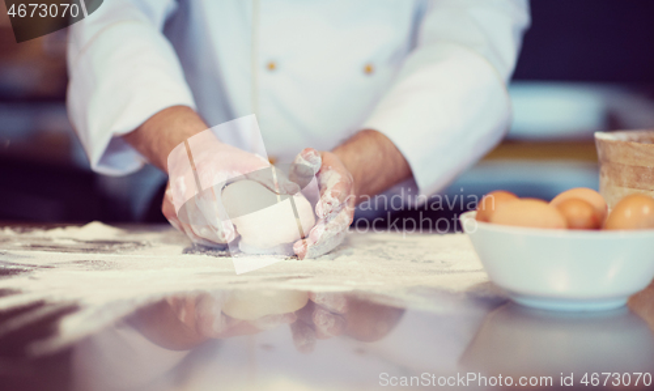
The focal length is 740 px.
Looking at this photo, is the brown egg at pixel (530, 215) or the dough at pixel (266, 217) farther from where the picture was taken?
dough
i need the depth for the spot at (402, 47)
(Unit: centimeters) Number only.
108
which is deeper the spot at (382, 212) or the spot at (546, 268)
spot at (382, 212)
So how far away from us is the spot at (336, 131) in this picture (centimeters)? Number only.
108
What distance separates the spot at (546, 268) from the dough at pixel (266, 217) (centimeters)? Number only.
30
